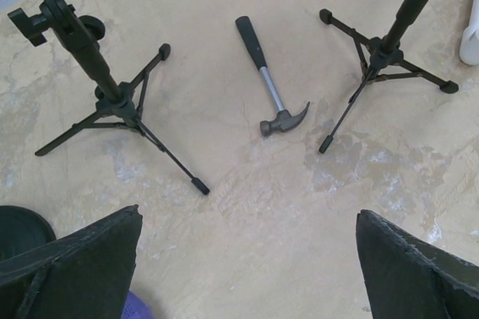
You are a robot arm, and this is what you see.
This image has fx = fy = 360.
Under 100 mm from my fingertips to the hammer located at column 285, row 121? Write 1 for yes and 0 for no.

0

